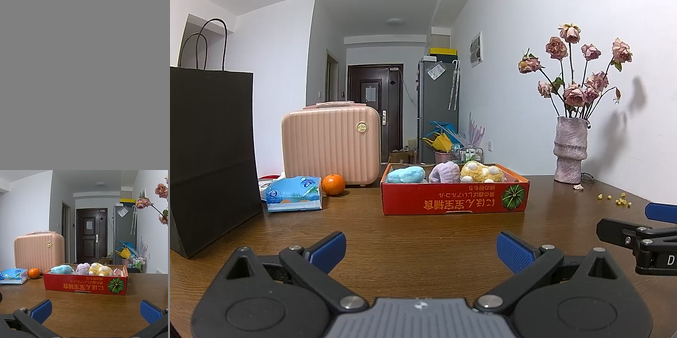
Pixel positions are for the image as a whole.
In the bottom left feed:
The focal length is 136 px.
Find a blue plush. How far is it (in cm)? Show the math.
Position in the image: (62, 269)
Edge pixels: (51, 268), (72, 269)
Size in the image = sqrt((72 - 51)**2 + (269 - 268)**2) = 21 px
True size ~ 9.0 cm
Distance from the camera = focal length * true size / size in the image = 136 * 9.0 / 21 = 58.3 cm
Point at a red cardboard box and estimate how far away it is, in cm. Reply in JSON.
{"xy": [85, 284], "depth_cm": 49.7}
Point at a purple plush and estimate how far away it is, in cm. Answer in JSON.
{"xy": [83, 268], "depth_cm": 56.0}
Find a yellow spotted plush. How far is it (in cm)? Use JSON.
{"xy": [99, 269], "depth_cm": 51.3}
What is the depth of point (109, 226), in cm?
483.5
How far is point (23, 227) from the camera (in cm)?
286.5
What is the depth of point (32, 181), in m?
2.613
